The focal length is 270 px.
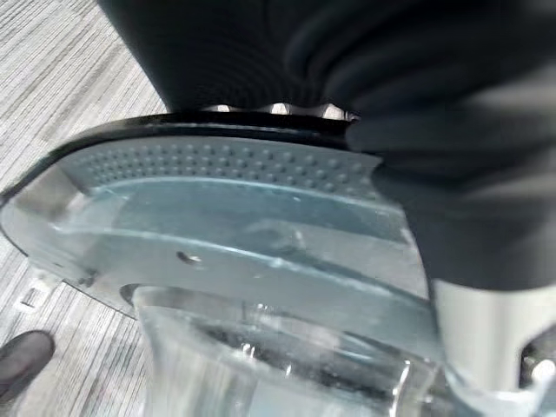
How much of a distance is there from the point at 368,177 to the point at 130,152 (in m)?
0.08

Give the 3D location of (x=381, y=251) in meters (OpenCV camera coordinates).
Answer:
(0.031, 0.009, 0.085)

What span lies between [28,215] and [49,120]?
1.741 feet

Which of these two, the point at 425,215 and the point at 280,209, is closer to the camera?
the point at 425,215

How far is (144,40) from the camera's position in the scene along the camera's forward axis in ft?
0.21

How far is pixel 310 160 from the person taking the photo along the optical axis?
7.6 centimetres

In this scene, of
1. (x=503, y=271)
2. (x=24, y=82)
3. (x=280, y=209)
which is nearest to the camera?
(x=503, y=271)

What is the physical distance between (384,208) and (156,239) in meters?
0.09

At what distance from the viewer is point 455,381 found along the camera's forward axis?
3.48 inches

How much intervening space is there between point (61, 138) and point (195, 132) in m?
0.57

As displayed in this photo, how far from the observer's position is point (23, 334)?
411mm

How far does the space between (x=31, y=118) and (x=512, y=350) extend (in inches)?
26.62

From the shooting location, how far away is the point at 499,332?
7.3 centimetres

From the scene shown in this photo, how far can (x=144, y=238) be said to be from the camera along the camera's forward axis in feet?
0.36

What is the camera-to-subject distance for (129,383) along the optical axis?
0.49 m

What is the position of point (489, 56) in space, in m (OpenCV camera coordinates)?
(0.035, -0.028, 0.045)

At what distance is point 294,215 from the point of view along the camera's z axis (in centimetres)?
8.8

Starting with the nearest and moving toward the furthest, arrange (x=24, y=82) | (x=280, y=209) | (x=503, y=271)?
1. (x=503, y=271)
2. (x=280, y=209)
3. (x=24, y=82)

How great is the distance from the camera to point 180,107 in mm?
86

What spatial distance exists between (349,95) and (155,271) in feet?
0.40

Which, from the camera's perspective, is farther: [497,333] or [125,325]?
[125,325]

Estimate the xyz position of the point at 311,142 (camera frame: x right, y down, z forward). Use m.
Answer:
(0.008, -0.023, 0.074)

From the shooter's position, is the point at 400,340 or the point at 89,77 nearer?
the point at 400,340
